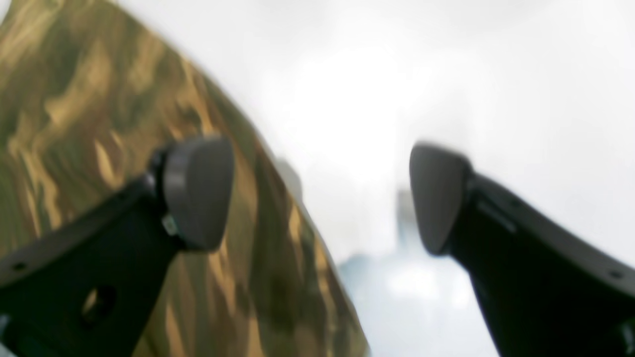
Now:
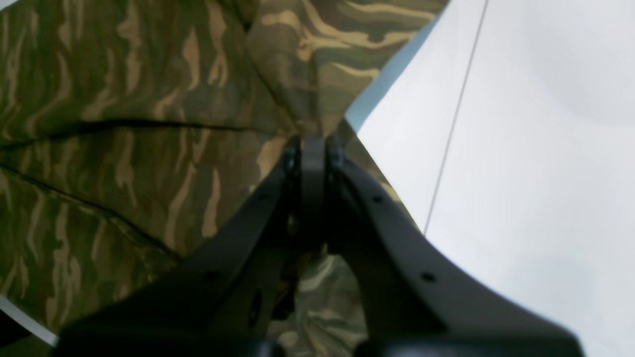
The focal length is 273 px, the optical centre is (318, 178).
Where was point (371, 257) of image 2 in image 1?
on the gripper
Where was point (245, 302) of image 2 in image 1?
on the gripper
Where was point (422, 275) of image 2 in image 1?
on the gripper
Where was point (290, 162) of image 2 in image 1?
on the gripper
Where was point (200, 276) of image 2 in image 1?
on the gripper
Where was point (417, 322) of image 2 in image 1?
on the gripper
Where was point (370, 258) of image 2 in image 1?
on the gripper
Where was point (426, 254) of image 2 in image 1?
on the gripper
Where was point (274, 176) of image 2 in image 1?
on the gripper
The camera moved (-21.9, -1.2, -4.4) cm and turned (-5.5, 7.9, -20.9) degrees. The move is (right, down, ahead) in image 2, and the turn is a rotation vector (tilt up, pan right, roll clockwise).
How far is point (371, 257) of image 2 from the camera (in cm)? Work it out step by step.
Match in image 1: it moves with the camera, so can't triangulate
Depth by eye ≈ 7.4 cm
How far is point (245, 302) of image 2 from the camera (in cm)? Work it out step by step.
Match in image 1: it moves with the camera, so can't triangulate
Depth by eye ≈ 6.3 cm
